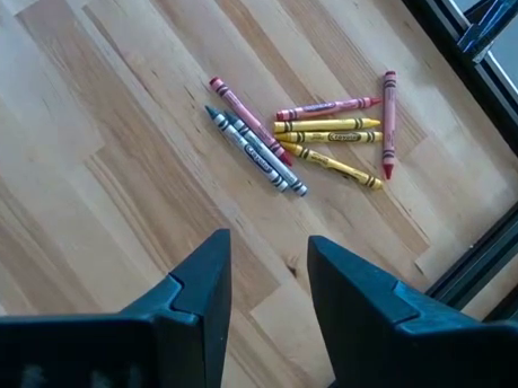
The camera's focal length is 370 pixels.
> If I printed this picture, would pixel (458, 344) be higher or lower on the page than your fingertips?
In the picture, pixel (458, 344) appears lower than the fingertips.
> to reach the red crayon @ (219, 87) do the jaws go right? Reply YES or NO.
NO
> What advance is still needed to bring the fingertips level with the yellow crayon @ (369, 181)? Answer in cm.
18.9 centimetres more.
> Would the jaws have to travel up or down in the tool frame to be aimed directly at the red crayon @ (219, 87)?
To aim directly at the red crayon @ (219, 87), the end effector must shift, in its own frame, up.
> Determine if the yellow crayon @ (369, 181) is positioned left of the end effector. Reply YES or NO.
NO
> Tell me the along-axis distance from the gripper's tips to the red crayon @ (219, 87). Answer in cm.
19.9 centimetres from the fingertips.
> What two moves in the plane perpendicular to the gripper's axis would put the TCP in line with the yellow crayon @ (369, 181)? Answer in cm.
Shift 9.2 centimetres to the right and 4.7 centimetres down.
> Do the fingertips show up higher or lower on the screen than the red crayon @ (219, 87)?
The fingertips are lower in the 2D image.
